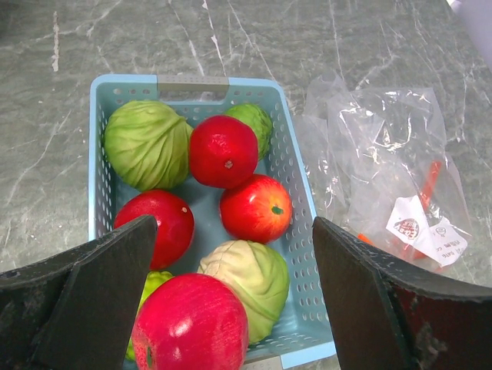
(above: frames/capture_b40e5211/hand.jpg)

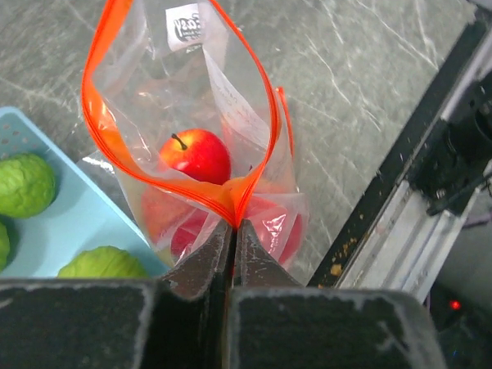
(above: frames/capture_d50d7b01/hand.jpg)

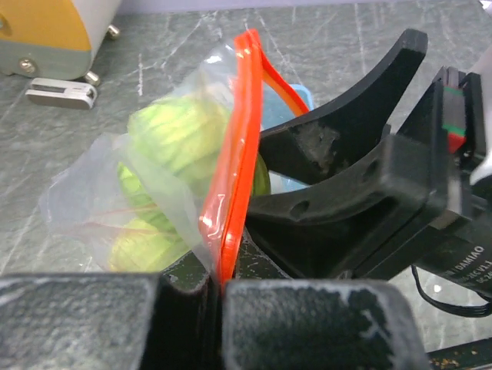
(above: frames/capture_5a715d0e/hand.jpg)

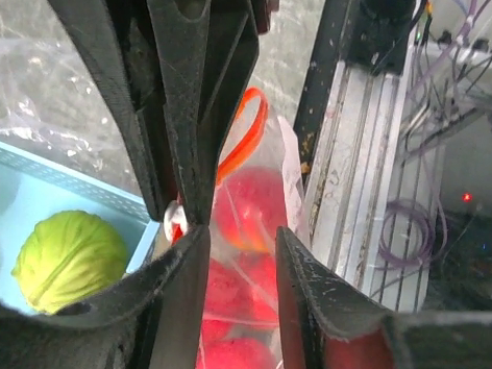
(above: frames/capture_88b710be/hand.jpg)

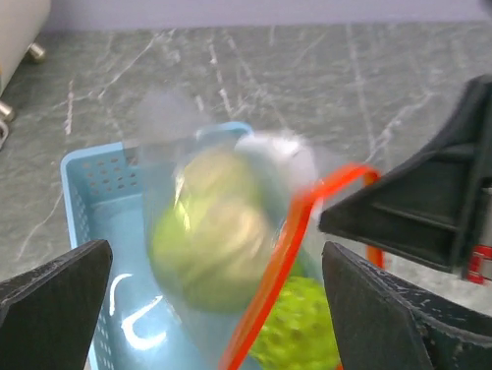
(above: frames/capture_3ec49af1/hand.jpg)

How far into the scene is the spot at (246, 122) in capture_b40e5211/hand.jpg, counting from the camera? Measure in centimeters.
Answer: Estimated at 33.7cm.
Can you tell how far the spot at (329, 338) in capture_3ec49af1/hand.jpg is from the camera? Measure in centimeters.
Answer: Roughly 26.5cm.
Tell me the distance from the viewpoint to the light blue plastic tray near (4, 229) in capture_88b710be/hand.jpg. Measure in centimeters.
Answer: Around 45.5cm.
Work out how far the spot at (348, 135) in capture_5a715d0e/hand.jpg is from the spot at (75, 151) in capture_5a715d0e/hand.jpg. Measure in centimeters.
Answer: Straight line: 45.7cm.
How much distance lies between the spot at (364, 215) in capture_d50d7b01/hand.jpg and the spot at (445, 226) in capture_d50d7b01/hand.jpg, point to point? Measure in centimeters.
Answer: Around 9.8cm, point to point.
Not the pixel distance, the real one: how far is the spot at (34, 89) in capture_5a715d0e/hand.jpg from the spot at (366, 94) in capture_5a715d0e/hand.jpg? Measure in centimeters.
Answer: That's roughly 54.8cm.
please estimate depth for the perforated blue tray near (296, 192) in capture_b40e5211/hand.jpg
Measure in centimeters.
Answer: I'd estimate 33.1cm.
